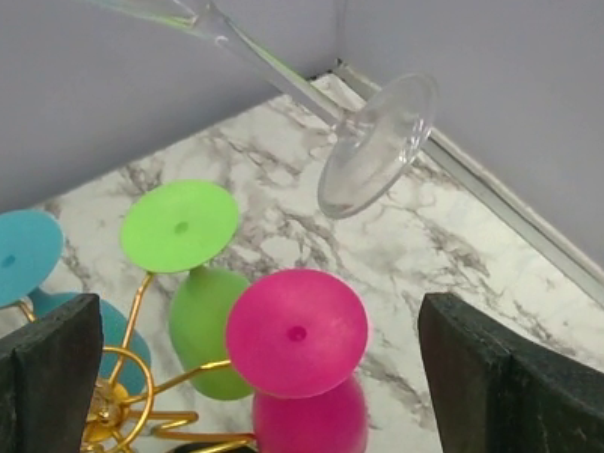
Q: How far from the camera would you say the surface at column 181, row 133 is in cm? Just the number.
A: 93.4
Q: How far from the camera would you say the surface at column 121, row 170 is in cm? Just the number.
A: 85.2
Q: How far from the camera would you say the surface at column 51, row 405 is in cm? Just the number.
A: 11.4
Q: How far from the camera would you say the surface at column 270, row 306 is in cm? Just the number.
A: 32.3
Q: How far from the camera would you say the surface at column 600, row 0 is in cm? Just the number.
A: 53.8
